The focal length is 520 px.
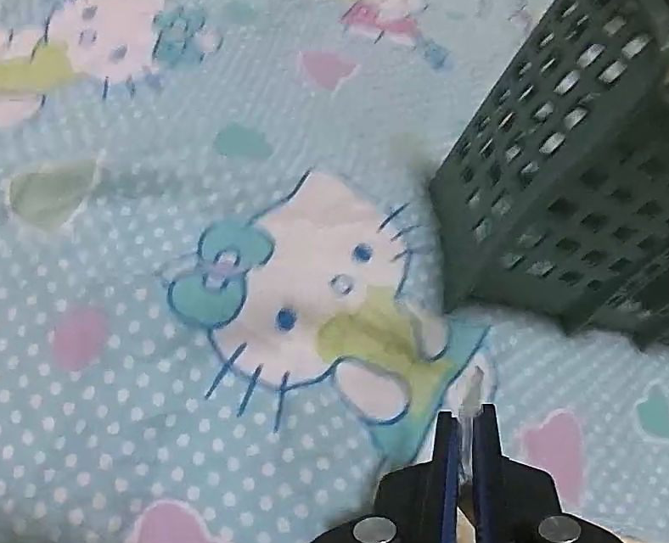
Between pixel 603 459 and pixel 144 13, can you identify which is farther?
pixel 144 13

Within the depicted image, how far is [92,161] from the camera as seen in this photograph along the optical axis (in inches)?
6.37

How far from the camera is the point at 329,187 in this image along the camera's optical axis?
19.4 centimetres

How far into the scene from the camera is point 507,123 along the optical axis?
17.5 cm

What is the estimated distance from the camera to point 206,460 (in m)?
0.12

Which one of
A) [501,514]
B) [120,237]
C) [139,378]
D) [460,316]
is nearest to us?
[501,514]

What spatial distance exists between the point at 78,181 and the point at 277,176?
7.2 centimetres

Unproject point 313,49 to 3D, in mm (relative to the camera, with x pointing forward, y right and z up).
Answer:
(245, -15, 110)

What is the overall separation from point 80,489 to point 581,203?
0.16 m

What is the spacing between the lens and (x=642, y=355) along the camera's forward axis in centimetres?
20.7

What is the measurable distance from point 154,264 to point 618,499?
176 mm

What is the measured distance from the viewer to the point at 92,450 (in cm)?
11.4

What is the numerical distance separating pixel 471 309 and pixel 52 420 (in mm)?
142

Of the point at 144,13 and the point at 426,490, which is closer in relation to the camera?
the point at 426,490

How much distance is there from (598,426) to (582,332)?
4.4 cm

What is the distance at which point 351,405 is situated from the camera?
14.7 centimetres

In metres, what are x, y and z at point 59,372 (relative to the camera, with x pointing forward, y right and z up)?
(0.122, -0.073, -0.024)

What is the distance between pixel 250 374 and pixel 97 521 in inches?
2.30

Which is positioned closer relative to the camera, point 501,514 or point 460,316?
point 501,514

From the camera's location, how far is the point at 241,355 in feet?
0.47

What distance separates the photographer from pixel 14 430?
10.9 cm

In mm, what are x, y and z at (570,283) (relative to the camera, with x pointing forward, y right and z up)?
(180, 87, -4)

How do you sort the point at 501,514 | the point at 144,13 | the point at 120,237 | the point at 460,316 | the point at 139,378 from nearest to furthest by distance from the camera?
1. the point at 501,514
2. the point at 139,378
3. the point at 120,237
4. the point at 460,316
5. the point at 144,13
